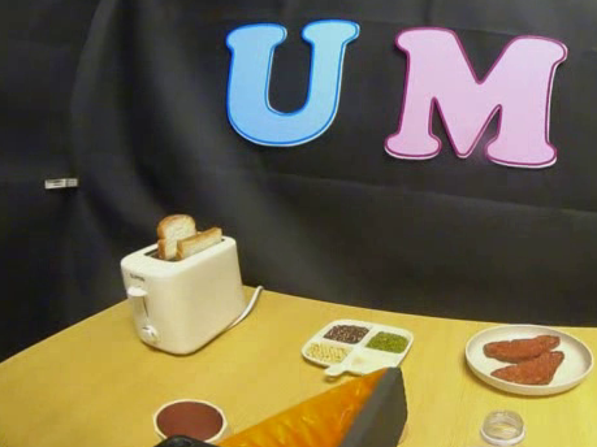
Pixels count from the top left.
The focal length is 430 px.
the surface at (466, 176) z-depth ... 0.772 m
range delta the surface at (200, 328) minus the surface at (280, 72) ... -0.205 m
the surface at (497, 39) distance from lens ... 0.702 m
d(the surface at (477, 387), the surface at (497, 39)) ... 0.724 m
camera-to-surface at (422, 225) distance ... 0.826 m
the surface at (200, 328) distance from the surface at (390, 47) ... 0.693 m
